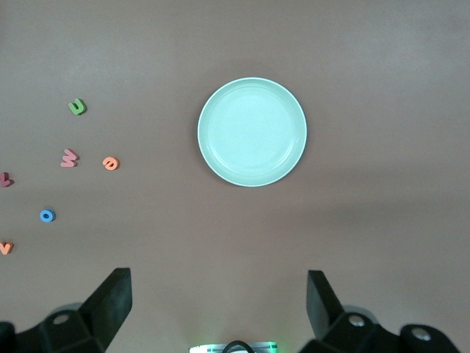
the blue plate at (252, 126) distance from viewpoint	56 centimeters
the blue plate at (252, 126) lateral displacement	3 centimeters right
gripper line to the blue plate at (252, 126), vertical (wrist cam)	9 centimeters up
